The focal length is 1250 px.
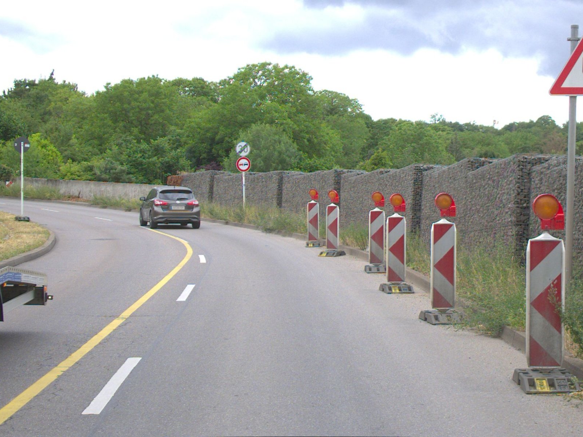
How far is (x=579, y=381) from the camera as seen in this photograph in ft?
31.8

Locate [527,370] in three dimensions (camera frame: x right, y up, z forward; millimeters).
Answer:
(2113, -1350, 11159)

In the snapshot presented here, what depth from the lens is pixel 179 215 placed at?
144 feet

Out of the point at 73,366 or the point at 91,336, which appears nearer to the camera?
the point at 73,366

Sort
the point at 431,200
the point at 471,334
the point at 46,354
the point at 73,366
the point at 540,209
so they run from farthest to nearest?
the point at 431,200, the point at 540,209, the point at 471,334, the point at 46,354, the point at 73,366

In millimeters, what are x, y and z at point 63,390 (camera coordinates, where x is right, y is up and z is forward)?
(-1795, -1347, 9873)

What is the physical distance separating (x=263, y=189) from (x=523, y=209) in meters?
33.2

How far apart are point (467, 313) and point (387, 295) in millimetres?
2936

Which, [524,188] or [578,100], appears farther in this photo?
[524,188]

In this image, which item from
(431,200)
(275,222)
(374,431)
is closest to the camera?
(374,431)

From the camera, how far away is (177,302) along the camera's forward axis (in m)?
17.7

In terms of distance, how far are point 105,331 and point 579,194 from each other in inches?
233

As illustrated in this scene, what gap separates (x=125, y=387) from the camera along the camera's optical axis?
32.8 ft

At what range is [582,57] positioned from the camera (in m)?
12.9

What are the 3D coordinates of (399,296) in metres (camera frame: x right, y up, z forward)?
(1.65, -1.19, 19.04)

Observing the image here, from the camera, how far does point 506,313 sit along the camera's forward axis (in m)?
13.9

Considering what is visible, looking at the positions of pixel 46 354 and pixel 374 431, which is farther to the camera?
pixel 46 354

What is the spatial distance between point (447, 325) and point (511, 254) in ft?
6.82

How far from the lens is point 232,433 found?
817 cm

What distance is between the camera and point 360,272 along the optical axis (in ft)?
79.0

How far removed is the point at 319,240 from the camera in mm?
33349

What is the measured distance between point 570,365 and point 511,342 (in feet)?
10.8

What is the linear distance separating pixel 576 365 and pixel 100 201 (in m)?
58.6
